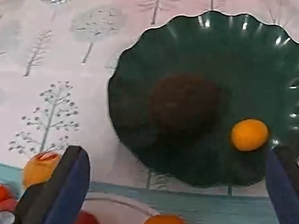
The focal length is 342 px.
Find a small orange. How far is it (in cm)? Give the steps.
Position in the image: (249, 133)
Opposite edges: (230, 135), (269, 135)
Size in pixels = 269 - 230 = 39 px
True size ≈ 3.9 cm
Depth = focal length · true size / size in pixels = 342 · 3.9 / 39 = 34.2 cm
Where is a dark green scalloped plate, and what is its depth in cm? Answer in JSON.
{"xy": [231, 36], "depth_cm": 44.1}
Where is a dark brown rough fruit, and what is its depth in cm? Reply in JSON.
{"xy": [184, 105], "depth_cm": 35.4}
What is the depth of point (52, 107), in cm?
40.0
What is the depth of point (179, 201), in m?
0.311
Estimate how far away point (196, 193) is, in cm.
31.5
